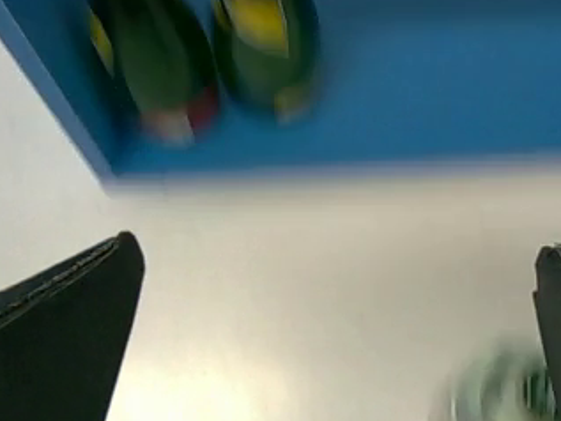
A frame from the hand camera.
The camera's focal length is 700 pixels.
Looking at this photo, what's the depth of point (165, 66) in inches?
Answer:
16.2 inches
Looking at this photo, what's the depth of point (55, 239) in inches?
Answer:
18.4 inches
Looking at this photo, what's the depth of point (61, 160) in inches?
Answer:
19.3 inches
